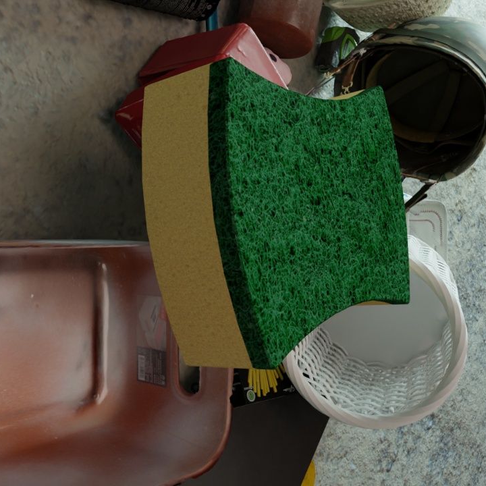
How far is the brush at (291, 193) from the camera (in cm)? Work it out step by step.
Edges: (230, 57), (230, 367)
Physical size across the view ≈ 24.3 cm
Size in the image = 367 − 57 = 310 px
Focal length ≈ 620 px
Distance = focal length × physical size ÷ size in the image = 620 × 24.3 ÷ 310 = 48.6 cm
